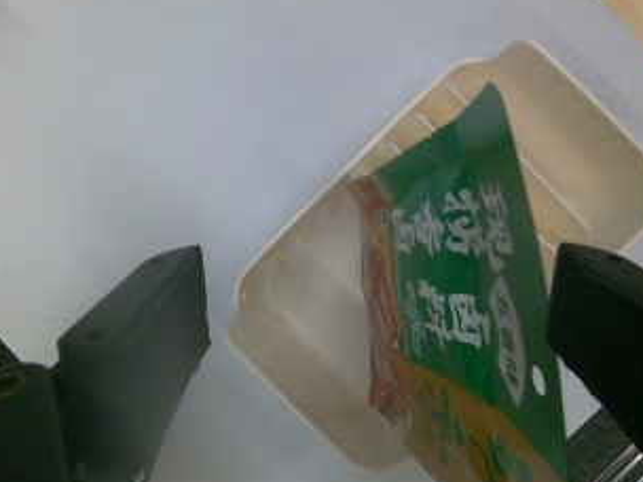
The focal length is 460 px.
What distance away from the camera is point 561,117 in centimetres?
26.6

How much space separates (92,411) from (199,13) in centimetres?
33.8

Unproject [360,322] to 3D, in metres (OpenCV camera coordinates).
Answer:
(0.029, 0.059, 0.333)

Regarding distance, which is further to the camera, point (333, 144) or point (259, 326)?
point (333, 144)

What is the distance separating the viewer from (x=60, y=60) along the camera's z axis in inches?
13.63

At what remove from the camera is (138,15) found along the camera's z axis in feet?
1.123

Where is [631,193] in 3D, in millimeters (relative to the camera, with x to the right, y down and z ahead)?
(178, -27, 256)

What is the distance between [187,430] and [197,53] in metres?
0.279

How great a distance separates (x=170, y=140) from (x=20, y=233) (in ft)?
0.437

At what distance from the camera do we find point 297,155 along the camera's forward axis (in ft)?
1.107

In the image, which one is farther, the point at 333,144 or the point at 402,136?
the point at 333,144

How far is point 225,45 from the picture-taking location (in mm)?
339

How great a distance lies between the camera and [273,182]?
338 millimetres

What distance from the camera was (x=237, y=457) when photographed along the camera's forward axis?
1.125ft

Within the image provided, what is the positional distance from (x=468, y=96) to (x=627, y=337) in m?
0.250

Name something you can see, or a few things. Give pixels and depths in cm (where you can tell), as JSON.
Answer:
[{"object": "cream tray", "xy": [618, 161], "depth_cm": 25.5}, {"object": "green food packet", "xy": [462, 275]}]

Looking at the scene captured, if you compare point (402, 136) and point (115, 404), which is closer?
point (115, 404)

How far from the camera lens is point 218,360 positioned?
0.342 meters
